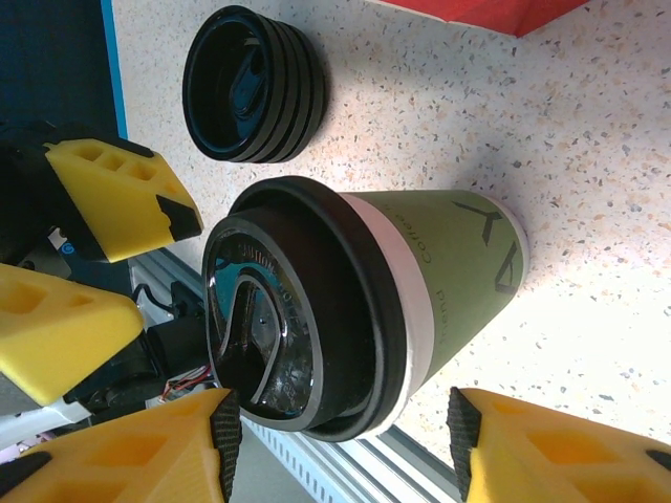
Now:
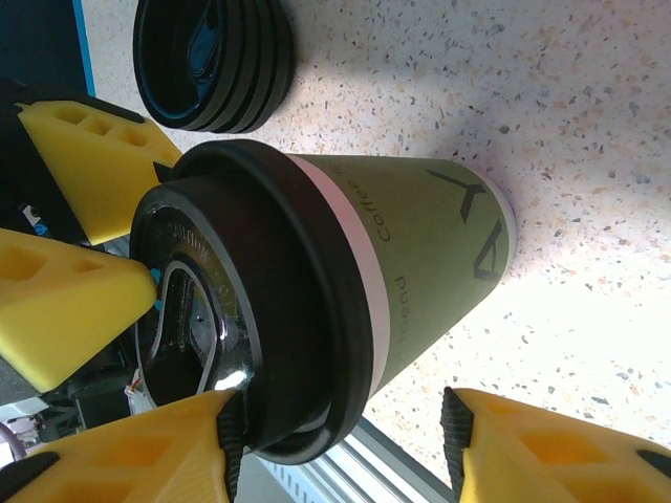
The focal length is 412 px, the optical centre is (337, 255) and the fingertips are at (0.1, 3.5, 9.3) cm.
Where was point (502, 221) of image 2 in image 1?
[517, 242]
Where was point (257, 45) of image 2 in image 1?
[297, 89]
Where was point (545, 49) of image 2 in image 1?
[551, 99]
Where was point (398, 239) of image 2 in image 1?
[437, 261]
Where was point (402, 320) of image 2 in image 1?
[442, 325]
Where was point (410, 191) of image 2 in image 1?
[445, 221]
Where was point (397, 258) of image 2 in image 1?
[437, 275]
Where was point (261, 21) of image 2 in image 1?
[300, 68]
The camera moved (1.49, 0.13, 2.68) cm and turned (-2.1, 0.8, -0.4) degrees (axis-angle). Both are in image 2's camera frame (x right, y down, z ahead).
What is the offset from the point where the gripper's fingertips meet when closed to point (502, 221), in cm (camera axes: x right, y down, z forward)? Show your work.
Match in image 1: (517, 242)
Lens distortion: small
Corrected for the turn = (517, 242) rotated by (2.1, -0.8, 0.4) degrees = (511, 228)
Disparity in x = 511 - 502 = 9 px, too small to triangulate
Estimated depth ≈ 15.2 cm
Right of the camera = (x - centre x) × depth / focal length = (502 - 337) × 15.2 / 412 = 6.1 cm
Down from the camera = (y - centre y) × depth / focal length = (221 - 255) × 15.2 / 412 = -1.3 cm
Offset = (right, down, depth) - fingertips = (6.1, -1.3, 15.2) - (0.1, 3.5, 9.3) = (6.0, -4.8, 5.9) cm
Between the fingers? no
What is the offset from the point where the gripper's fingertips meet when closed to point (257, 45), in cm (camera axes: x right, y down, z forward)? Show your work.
Match in image 1: (297, 89)
Lens distortion: small
Corrected for the turn = (297, 89) rotated by (2.1, -0.8, 0.4) degrees = (292, 71)
Disparity in x = 292 - 257 = 35 px
Pixels from centre = 292 - 337 = -45 px
Depth = (focal length × move right - pixels from centre × move ahead) / disparity = (412 × 1.49 - (-45) × 2.68) / 35 = (613.88 - (-120.6)) / 35 = 734.48 / 35 = 21.0 cm
Right of the camera = (x - centre x) × depth / focal length = (257 - 337) × 21.0 / 412 = -4.1 cm
Down from the camera = (y - centre y) × depth / focal length = (45 - 255) × 21.0 / 412 = -10.7 cm
Offset = (right, down, depth) - fingertips = (-4.1, -10.7, 21.0) - (0.1, 3.5, 9.3) = (-4.2, -14.2, 11.7) cm
Between the fingers? no
